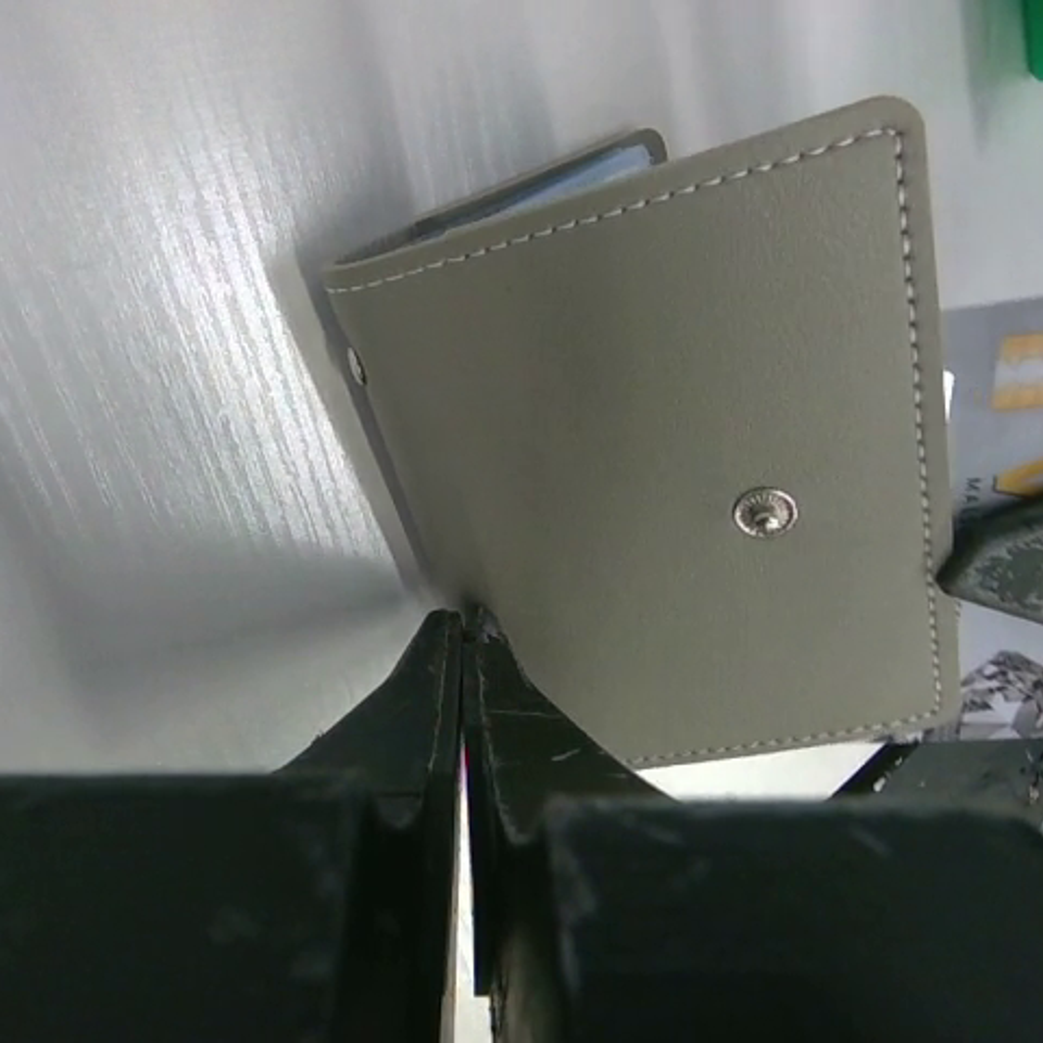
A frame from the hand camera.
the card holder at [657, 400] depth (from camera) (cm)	12
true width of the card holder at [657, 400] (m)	0.08
